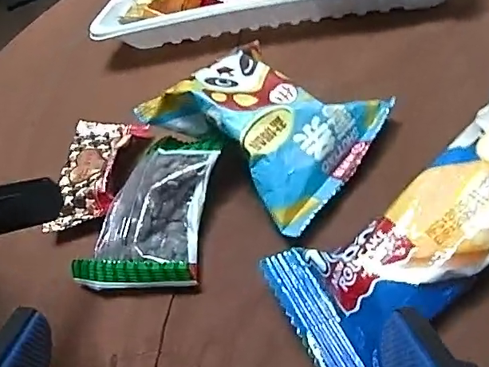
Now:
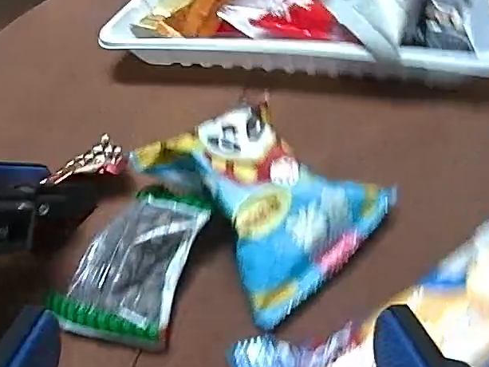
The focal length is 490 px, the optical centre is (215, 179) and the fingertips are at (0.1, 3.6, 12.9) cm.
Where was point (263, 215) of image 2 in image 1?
[270, 135]
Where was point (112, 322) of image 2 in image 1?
[142, 271]
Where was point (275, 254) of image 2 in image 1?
[288, 168]
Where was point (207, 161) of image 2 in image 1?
[208, 95]
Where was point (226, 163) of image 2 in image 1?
[226, 95]
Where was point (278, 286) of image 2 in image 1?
[296, 201]
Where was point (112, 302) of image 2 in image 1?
[139, 251]
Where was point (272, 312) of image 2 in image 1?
[295, 223]
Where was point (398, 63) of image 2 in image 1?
out of view
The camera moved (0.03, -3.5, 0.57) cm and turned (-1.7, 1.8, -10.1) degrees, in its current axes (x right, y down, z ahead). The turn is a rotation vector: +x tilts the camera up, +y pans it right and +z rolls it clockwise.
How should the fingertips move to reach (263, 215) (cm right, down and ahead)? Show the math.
Same point in image 1: (270, 135)
Lens distortion: small
With the camera's turn undone = (270, 135) rotated by (1.7, -1.8, 10.1) degrees = (263, 130)
Disparity in y = 130 - 215 = -85 px
Pixels from centre = 130 - 179 = -49 px
Depth = (focal length * move down - pixels from centre * move ahead) / disparity = (490 * (-3.5) - (-49) * 0.57) / (-85) = (-1715 - (-27.93)) / (-85) = -1687.07 / (-85) = 19.8 cm
Right of the camera = (x - centre x) * depth / focal length = (263 - 215) * 19.8 / 490 = 1.9 cm
Down from the camera = (y - centre y) * depth / focal length = (215 - 179) * 19.8 / 490 = 1.5 cm
Offset = (right, down, depth) - fingertips = (1.9, 1.5, 19.8) - (0.1, 3.6, 12.9) = (1.8, -2.1, 6.9) cm
Between the fingers? no
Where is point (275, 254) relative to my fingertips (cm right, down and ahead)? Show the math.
Same point in image 1: (288, 168)
Lens distortion: small
With the camera's turn undone = (288, 168) rotated by (1.7, -1.8, 10.1) degrees = (275, 165)
Disparity in y = 165 - 254 = -89 px
Pixels from centre = 165 - 179 = -14 px
Depth = (focal length * move down - pixels from centre * move ahead) / disparity = (490 * (-3.5) - (-14) * 0.57) / (-89) = (-1715 - (-7.98)) / (-89) = -1707.02 / (-89) = 19.2 cm
Right of the camera = (x - centre x) * depth / focal length = (275 - 215) * 19.2 / 490 = 2.4 cm
Down from the camera = (y - centre y) * depth / focal length = (254 - 179) * 19.2 / 490 = 2.9 cm
Offset = (right, down, depth) - fingertips = (2.4, 2.9, 19.2) - (0.1, 3.6, 12.9) = (2.3, -0.7, 6.3) cm
Between the fingers? no
